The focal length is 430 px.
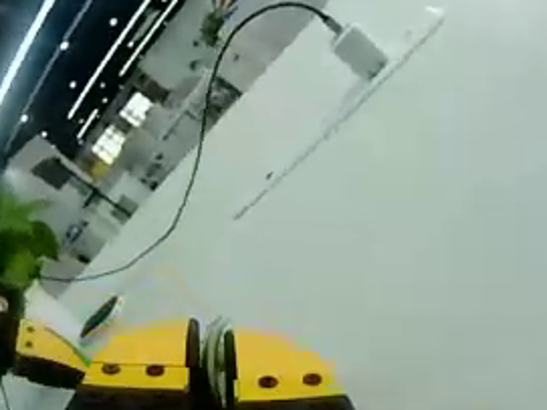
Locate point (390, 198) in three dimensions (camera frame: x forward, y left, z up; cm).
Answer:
(25.2, -7.1, 0.2)

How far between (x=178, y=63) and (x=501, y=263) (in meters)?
5.517

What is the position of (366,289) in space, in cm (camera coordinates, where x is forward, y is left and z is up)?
(21.9, -4.9, -4.5)

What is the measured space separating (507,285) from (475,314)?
1.6 cm

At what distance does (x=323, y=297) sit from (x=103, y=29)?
18.908ft

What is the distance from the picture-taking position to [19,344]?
17.3cm

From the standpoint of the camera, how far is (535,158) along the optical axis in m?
0.167

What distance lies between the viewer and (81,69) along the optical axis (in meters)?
5.097

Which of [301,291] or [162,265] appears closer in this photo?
[301,291]

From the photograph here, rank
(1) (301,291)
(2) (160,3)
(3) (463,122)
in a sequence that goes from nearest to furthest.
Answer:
(3) (463,122)
(1) (301,291)
(2) (160,3)

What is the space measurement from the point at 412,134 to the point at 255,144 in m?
0.356

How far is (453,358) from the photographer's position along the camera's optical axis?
14.7 cm

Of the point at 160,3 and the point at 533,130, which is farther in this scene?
the point at 160,3

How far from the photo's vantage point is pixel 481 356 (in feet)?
0.447

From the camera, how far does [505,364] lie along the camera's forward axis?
0.413 feet

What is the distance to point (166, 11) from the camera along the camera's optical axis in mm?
5061

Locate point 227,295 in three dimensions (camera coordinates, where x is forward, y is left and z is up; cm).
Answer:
(35.4, 3.7, -7.7)

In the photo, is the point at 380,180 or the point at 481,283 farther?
the point at 380,180

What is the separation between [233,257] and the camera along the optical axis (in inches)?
15.65

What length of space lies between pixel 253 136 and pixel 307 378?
583mm

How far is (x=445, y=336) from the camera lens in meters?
0.157

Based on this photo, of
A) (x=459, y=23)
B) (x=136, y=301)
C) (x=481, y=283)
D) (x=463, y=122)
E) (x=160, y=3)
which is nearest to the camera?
(x=481, y=283)

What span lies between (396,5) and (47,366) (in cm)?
49.4
